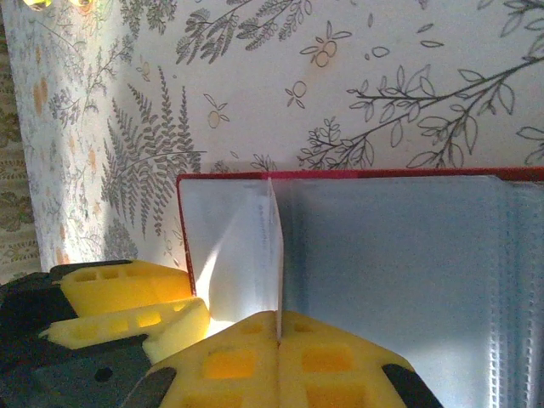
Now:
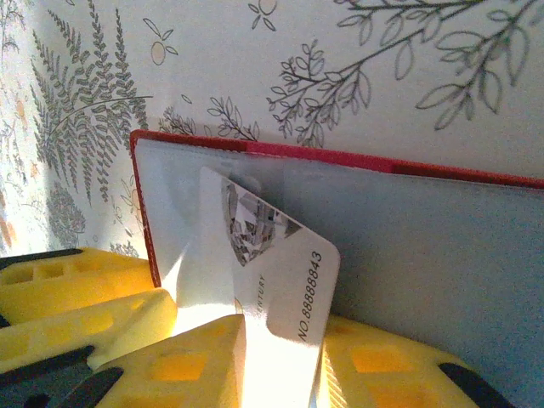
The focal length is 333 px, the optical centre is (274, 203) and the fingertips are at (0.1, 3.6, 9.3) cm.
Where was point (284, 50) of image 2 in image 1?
[311, 122]
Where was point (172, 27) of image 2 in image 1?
[226, 101]
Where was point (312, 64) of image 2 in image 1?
[331, 133]
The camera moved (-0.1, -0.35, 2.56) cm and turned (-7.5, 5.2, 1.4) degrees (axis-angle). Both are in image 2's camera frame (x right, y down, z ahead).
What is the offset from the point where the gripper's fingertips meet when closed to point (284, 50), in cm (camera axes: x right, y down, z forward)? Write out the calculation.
In image 1: (311, 122)
Lens distortion: small
Without the rotation = (311, 122) rotated by (7.5, -5.2, -1.4) degrees = (279, 74)
Shift in y = 74 - 50 = 24 px
Pixels from centre = 74 - 203 = -129 px
Depth = (focal length * move down - pixels from centre * move ahead) / shift = (333 * (-0.35) - (-129) * 2.56) / 24 = (-116.55 - (-330.24)) / 24 = 213.69 / 24 = 8.9 cm
Right of the camera = (x - centre x) * depth / focal length = (284 - 274) * 8.9 / 333 = 0.3 cm
Down from the camera = (y - centre y) * depth / focal length = (50 - 203) * 8.9 / 333 = -4.1 cm
Offset = (right, down, depth) - fingertips = (0.3, -4.1, 8.9) - (0.1, 3.6, 9.3) = (0.2, -7.7, -0.4) cm
Would the fingertips close on that exact spot? no
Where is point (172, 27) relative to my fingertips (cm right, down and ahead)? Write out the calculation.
In image 1: (226, 101)
Lens distortion: small, but the shift is too small to rely on once the turn is undone
Estimated depth ≈ 10.9 cm
Right of the camera = (x - centre x) * depth / focal length = (172 - 274) * 10.9 / 333 = -3.3 cm
Down from the camera = (y - centre y) * depth / focal length = (27 - 203) * 10.9 / 333 = -5.8 cm
Offset = (right, down, depth) - fingertips = (-3.3, -5.8, 10.9) - (0.1, 3.6, 9.3) = (-3.4, -9.4, 1.6) cm
Would the fingertips close on that exact spot? no
